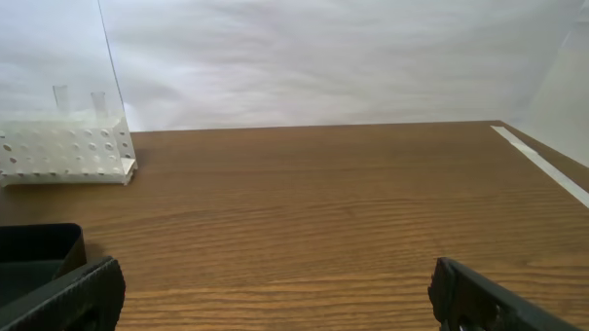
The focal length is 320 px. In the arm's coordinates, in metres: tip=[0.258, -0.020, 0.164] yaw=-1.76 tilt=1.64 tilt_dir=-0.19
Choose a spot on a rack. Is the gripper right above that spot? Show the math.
Rack: pixel (58, 152)
Where the gripper would land: below the image
Error right in the image ≈ -0.313 m
Error up in the image ≈ 0.294 m
Image right, in the arm's axes = (cos(yaw), sin(yaw)) = (cos(-1.76), sin(-1.76)) = (-0.188, -0.982)
Image up, in the arm's axes = (-sin(yaw), cos(yaw)) = (0.982, -0.188)
Move = error right · image right + error up · image up = -0.313 · (-0.188, -0.982) + 0.294 · (0.982, -0.188) = (0.348, 0.252) m
New position = tip + move = (0.258, -0.020) + (0.348, 0.252) = (0.606, 0.232) m
Length of the move = √(0.348² + 0.252²) = 0.430 m
Lined up (within 0.02 m)? 0.430 ≥ 0.02, so no
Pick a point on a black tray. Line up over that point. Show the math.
Black tray: pixel (15, 253)
Where the gripper would land: below the image
Error right in the image ≈ -0.274 m
Error up in the image ≈ 0.147 m
Image right, in the arm's axes = (cos(yaw), sin(yaw)) = (cos(-1.76), sin(-1.76)) = (-0.188, -0.982)
Image up, in the arm's axes = (-sin(yaw), cos(yaw)) = (0.982, -0.188)
Move = error right · image right + error up · image up = -0.274 · (-0.188, -0.982) + 0.147 · (0.982, -0.188) = (0.196, 0.241) m
New position = tip + move = (0.258, -0.020) + (0.196, 0.241) = (0.454, 0.221) m
Length of the move = √(0.196² + 0.241²) = 0.311 m
Already lined up (within 0.02 m)? 0.311 ≥ 0.02, so no
